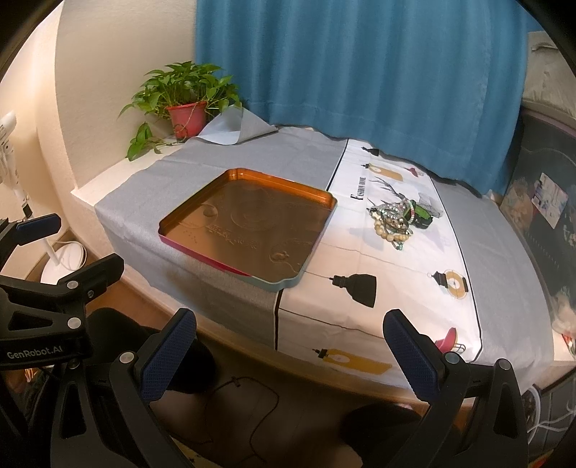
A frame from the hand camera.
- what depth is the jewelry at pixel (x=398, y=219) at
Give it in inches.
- Approximately 15.6 in
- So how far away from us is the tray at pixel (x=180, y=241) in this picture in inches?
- Approximately 12.8 in
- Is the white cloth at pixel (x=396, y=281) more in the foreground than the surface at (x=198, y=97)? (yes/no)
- Yes
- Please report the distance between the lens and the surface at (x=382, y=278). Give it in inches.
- Approximately 11.8 in
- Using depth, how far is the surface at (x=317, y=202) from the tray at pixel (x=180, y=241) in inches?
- Approximately 10.3 in
